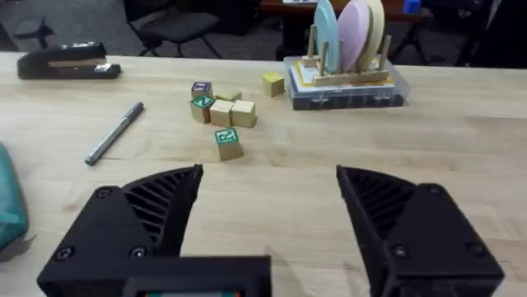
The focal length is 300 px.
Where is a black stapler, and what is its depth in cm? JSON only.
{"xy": [62, 62], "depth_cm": 56.8}
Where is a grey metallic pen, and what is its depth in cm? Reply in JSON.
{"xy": [92, 157], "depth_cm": 40.1}
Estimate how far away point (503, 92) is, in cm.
54.5
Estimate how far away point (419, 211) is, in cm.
12.5
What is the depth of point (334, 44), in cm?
44.2
